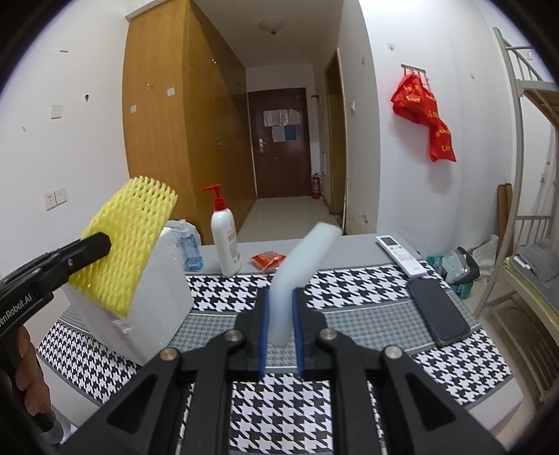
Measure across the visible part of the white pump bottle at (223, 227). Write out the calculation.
Actual span ≈ 19.9 cm
Edges: (213, 184), (234, 275)
Span in pixels = √((234 - 213)² + (275 - 184)²) = 93 px
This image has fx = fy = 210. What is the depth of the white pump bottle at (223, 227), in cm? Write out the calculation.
Distance from the camera = focal length · actual span / span in pixels = 210 · 19.9 / 93 = 44.9 cm
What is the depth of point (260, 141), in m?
3.584
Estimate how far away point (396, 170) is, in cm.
119.1
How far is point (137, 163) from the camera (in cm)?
133.4
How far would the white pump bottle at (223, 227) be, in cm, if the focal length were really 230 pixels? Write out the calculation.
Distance from the camera = focal length · actual span / span in pixels = 230 · 19.9 / 93 = 49.2 cm
